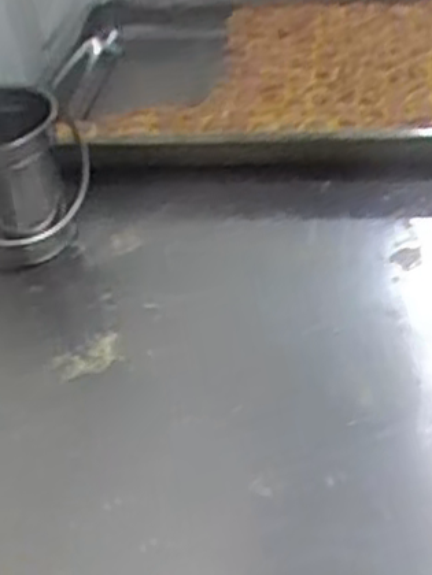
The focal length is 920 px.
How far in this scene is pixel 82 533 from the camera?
2.124 feet

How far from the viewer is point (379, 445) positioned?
681 mm

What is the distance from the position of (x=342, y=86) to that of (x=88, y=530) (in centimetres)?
58.9

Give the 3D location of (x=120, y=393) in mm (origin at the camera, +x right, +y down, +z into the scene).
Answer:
(-78, 87, 756)

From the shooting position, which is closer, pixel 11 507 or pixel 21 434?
pixel 11 507

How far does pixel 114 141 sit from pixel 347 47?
313mm

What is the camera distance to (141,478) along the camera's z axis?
678 mm

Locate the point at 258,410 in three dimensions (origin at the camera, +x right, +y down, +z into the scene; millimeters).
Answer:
(33, 96, 716)

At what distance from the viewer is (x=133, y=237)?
0.907 m

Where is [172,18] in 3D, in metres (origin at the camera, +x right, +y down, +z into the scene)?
(-0.051, -0.330, 1.209)

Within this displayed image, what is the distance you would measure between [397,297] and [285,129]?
0.255m

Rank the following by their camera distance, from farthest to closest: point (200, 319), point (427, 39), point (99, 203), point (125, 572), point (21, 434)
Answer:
point (427, 39) > point (99, 203) > point (200, 319) > point (21, 434) > point (125, 572)

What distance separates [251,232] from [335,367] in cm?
19.3

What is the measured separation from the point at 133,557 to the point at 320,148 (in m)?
0.480

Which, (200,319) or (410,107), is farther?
(410,107)

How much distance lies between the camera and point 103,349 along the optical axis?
0.801 meters

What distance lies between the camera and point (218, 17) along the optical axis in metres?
1.222

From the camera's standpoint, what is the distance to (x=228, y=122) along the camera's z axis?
990 millimetres

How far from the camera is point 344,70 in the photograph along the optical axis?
1.055 m

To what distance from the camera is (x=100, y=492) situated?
67.5cm

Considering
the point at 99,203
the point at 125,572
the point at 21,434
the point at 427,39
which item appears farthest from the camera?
the point at 427,39

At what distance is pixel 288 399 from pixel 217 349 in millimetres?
85
